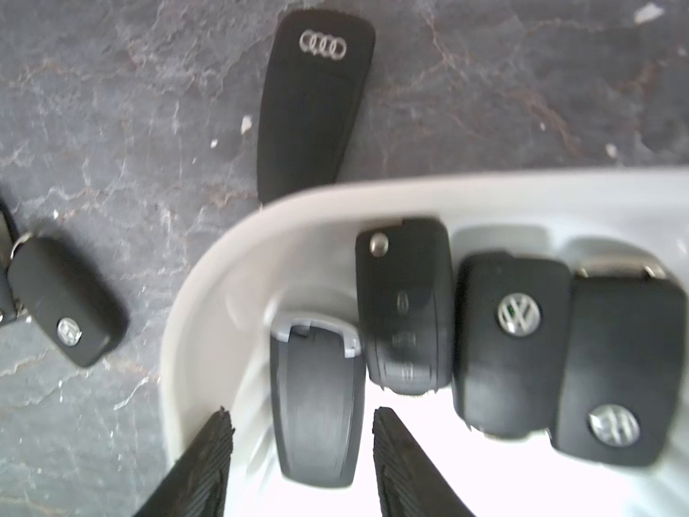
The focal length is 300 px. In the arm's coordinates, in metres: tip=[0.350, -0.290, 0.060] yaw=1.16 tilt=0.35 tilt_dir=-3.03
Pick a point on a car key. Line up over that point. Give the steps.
Car key: at (314, 403)
Spot straight below the gripper: (313, 382)
Error right in the image ≈ 0.000 m
Error up in the image ≈ -0.009 m
Image right, in the arm's axes = (cos(yaw), sin(yaw)) = (cos(1.16), sin(1.16)) = (0.399, 0.917)
Image up, in the arm's axes = (-sin(yaw), cos(yaw)) = (-0.917, 0.399)
Move = error right × image right + error up × image up = 0.000 × (0.399, 0.917) + (-0.009) × (-0.917, 0.399) = (0.008, -0.004) m
Goal = tip + move = (0.350, -0.290) + (0.008, -0.004) = (0.358, -0.294) m
Distance to move = √(0.008² + (-0.004)²) = 0.009 m
Lined up already (within 0.02 m)? 0.009 < 0.02, so yes
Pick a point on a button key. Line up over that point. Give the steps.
Button key: at (402, 305)
Spot straight below the gripper: (313, 382)
Error right in the image ≈ 0.033 m
Error up in the image ≈ 0.033 m
Image right, in the arm's axes = (cos(yaw), sin(yaw)) = (cos(1.16), sin(1.16)) = (0.399, 0.917)
Image up, in the arm's axes = (-sin(yaw), cos(yaw)) = (-0.917, 0.399)
Move = error right × image right + error up × image up = 0.033 × (0.399, 0.917) + 0.033 × (-0.917, 0.399) = (-0.017, 0.043) m
Goal = tip + move = (0.350, -0.290) + (-0.017, 0.043) = (0.333, -0.247) m
Distance to move = √((-0.017)² + 0.043²) = 0.046 m
Lined up already (within 0.02 m)? 0.046 ≥ 0.02, so no
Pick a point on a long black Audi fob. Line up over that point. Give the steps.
Long black Audi fob: at (314, 117)
Spot straight below the gripper: (313, 382)
Error right in the image ≈ 0.001 m
Error up in the image ≈ 0.093 m
Image right, in the arm's axes = (cos(yaw), sin(yaw)) = (cos(1.16), sin(1.16)) = (0.399, 0.917)
Image up, in the arm's axes = (-sin(yaw), cos(yaw)) = (-0.917, 0.399)
Move = error right × image right + error up × image up = 0.001 × (0.399, 0.917) + 0.093 × (-0.917, 0.399) = (-0.085, 0.038) m
Goal = tip + move = (0.350, -0.290) + (-0.085, 0.038) = (0.265, -0.252) m
Distance to move = √((-0.085)² + 0.038²) = 0.093 m
Lined up already (within 0.02 m)? 0.093 ≥ 0.02, so no
